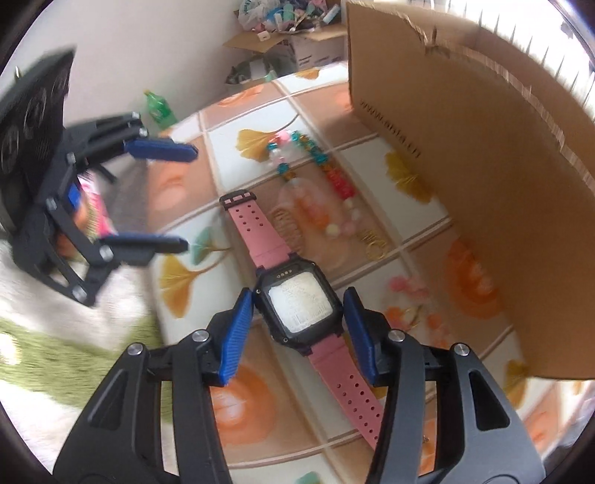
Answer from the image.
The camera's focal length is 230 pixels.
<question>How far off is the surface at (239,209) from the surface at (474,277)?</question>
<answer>220 mm.</answer>
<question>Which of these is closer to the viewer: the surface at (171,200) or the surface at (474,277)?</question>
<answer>The surface at (474,277).</answer>
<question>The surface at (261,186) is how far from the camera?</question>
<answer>230 mm.</answer>
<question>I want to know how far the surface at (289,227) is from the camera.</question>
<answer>206 mm.</answer>
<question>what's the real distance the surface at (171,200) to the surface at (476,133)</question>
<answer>312 mm.</answer>
